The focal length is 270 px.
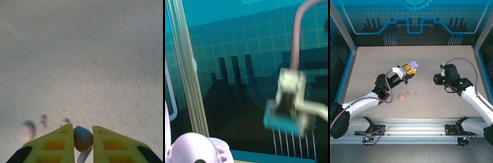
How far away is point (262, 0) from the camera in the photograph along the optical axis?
704 millimetres

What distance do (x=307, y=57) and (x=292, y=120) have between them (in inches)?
18.75

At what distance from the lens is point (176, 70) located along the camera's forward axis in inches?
32.38

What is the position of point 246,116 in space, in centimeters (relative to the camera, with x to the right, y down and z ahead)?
(-0.3, 10.6, 81.9)

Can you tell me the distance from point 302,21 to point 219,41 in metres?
0.239

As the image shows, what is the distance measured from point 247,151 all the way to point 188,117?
22.1cm

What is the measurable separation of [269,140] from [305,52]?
28.3 centimetres

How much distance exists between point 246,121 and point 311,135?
7.45 inches

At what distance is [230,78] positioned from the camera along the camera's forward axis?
31.81 inches

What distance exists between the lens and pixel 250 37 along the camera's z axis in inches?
29.29

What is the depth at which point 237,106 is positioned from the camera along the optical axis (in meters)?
0.825

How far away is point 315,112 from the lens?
0.787ft

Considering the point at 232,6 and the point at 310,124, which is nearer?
the point at 310,124

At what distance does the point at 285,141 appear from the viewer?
2.572 feet

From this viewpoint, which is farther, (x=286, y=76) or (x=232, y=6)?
(x=232, y=6)

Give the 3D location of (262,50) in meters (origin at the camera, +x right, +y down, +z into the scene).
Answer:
(0.039, -0.083, 0.742)

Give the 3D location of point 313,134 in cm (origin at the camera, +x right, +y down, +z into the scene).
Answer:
(17.3, 14.0, 74.3)

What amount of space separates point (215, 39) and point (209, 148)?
735mm

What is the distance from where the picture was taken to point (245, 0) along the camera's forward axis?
721mm

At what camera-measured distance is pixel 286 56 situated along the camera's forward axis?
0.718 m
